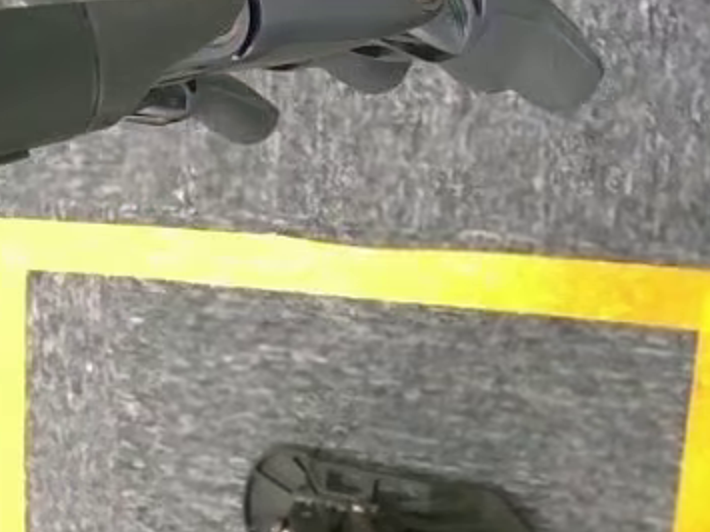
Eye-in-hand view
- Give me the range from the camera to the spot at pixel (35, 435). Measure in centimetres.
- 28.7 centimetres
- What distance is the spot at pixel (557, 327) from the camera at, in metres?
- 0.245 metres
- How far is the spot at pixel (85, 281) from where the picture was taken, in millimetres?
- 276 millimetres
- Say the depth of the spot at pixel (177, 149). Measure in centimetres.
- 26.3 centimetres
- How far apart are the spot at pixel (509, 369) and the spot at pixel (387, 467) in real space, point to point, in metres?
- 0.048 metres
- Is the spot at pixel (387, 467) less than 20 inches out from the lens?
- yes
